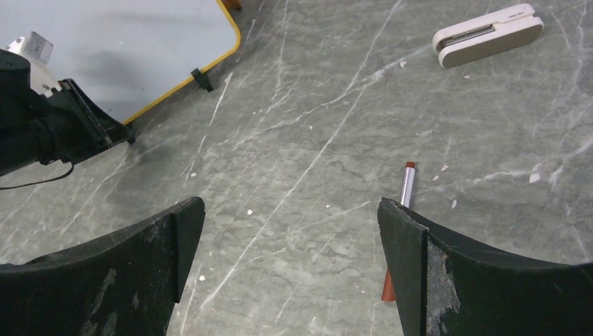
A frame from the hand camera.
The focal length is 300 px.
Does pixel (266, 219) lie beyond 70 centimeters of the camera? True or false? false
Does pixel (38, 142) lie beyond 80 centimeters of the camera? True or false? false
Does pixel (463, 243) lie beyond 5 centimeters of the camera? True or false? true
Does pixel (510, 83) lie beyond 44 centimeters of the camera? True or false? false
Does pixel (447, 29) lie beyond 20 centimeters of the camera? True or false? true
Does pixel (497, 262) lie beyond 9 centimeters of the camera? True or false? false
